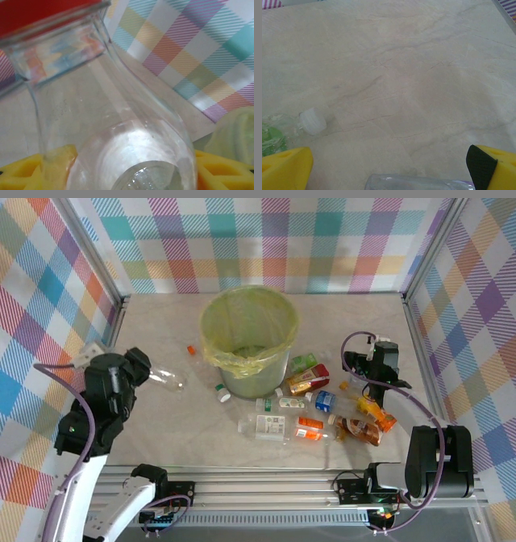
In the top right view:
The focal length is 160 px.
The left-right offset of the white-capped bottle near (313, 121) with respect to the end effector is 8.9 centimetres to the left.
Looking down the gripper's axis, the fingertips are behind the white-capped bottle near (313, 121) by 8.3 centimetres.
